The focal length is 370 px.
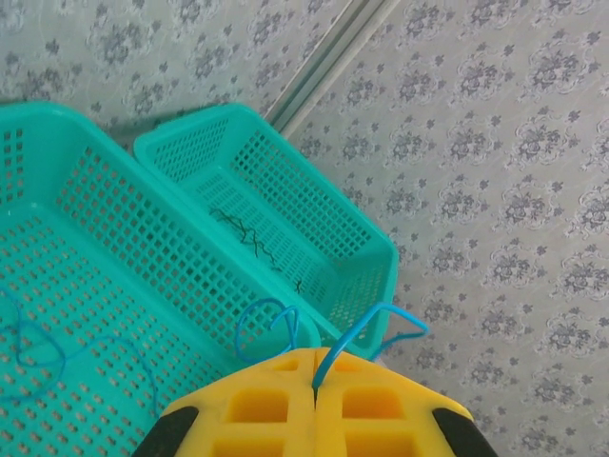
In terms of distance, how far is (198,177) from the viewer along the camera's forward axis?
1.842 feet

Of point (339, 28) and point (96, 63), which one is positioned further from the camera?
point (339, 28)

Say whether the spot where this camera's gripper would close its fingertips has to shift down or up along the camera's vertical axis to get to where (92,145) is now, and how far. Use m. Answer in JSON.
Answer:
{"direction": "up", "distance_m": 0.115}

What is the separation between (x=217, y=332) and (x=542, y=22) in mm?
532

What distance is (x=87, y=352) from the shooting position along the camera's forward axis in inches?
12.97

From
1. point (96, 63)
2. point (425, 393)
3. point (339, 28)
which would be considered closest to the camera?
point (425, 393)

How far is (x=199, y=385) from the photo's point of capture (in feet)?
1.237

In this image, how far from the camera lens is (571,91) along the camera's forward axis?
450mm

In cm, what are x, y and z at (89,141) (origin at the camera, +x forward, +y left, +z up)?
(35.3, 20.9, 8.4)

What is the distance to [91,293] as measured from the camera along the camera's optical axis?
0.363 metres

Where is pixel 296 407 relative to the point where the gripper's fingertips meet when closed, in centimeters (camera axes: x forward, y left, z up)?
(-2.9, 0.3, 0.5)

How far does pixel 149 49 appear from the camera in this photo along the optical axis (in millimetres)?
392

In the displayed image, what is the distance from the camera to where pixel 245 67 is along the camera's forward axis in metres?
0.512

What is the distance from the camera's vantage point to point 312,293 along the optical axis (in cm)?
57.3

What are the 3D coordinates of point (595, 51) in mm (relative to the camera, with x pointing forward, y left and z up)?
(432, -334, 207)

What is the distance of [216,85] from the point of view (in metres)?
0.505

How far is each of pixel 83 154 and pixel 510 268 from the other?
1.791 ft

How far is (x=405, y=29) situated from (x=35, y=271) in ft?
1.795

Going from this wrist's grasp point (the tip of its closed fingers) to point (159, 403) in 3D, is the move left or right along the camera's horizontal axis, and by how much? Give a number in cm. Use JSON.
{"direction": "left", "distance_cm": 14.0}

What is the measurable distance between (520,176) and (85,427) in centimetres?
55.4

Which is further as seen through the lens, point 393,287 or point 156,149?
point 393,287

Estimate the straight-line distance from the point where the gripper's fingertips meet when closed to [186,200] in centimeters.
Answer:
31.6

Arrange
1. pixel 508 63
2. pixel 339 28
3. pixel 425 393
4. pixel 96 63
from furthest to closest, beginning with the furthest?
pixel 339 28
pixel 508 63
pixel 96 63
pixel 425 393

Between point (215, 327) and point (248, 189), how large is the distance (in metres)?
0.279

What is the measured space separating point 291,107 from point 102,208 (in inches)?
14.50

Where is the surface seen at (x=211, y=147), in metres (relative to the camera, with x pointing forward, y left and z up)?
(0.556, 0.145, 0.122)
